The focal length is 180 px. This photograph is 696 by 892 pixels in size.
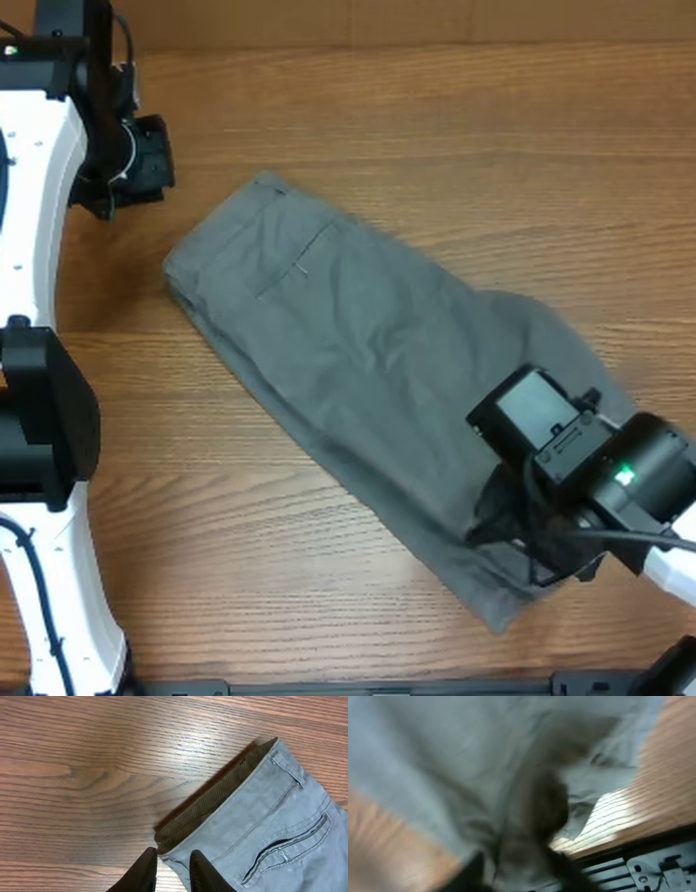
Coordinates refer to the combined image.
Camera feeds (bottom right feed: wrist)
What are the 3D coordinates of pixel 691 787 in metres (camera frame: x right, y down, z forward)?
(0.174, -0.007, 0.185)

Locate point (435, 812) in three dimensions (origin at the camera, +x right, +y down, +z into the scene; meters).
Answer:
(-0.116, 0.024, 0.243)

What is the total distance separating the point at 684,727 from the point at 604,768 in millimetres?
76

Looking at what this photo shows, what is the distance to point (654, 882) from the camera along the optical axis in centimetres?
21.0

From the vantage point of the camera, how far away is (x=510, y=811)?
223 mm

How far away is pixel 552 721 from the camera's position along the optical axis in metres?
0.176

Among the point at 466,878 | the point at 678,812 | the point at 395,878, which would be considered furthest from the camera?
the point at 395,878

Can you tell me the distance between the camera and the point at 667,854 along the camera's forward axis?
19.7 centimetres

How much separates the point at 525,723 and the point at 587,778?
0.085 metres

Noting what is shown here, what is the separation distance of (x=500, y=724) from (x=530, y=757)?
4.6 centimetres

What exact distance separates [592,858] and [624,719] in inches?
6.58

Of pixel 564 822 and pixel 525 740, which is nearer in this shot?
pixel 525 740

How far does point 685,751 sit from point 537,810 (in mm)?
156

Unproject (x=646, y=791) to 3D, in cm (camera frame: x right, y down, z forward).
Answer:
(13.5, -0.2, 19.4)

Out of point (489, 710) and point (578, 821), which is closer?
point (489, 710)

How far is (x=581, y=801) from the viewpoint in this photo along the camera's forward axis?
0.204 m

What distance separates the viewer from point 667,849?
0.632 ft

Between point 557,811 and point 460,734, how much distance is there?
138mm

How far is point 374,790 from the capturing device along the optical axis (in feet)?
0.804

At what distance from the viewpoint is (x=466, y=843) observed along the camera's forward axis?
25.9cm

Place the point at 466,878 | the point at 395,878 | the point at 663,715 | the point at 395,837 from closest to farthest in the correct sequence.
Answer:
the point at 466,878
the point at 663,715
the point at 395,837
the point at 395,878

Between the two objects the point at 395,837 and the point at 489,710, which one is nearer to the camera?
the point at 489,710

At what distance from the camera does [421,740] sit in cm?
20.4
